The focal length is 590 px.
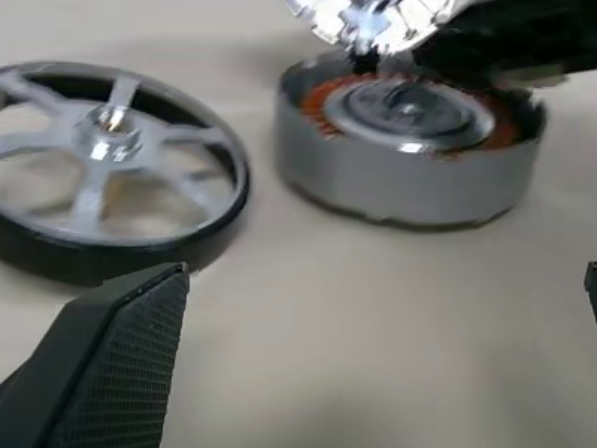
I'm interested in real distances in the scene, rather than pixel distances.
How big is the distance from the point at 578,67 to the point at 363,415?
0.125 m

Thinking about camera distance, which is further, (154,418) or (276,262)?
(276,262)

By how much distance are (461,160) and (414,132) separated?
23 mm

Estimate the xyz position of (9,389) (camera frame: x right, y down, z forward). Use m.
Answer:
(-0.031, 0.018, 0.064)

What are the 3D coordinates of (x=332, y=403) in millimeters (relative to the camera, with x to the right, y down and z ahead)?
(8, 42, 134)

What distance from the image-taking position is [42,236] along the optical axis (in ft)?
0.448

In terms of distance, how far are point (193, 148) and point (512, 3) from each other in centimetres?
11.1

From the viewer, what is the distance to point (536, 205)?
0.682ft

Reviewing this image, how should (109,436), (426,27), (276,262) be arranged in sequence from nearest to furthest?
(109,436) < (276,262) < (426,27)

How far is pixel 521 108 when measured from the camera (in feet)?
0.667

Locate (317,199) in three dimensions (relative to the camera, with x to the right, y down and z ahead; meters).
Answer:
(0.007, -0.008, 0.203)

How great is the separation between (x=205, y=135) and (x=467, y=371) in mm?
107

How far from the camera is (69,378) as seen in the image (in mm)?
64

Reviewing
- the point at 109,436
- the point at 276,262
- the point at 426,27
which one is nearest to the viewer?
the point at 109,436

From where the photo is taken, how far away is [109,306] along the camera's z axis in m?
0.076

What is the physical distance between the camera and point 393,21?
0.239 m

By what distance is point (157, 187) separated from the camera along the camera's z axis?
0.637 ft

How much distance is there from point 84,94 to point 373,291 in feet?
0.364

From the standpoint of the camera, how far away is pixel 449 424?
130 mm

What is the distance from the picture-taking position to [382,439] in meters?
0.127

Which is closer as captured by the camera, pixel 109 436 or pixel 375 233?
pixel 109 436

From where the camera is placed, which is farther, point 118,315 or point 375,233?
point 375,233

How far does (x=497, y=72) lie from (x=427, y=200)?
0.054 meters
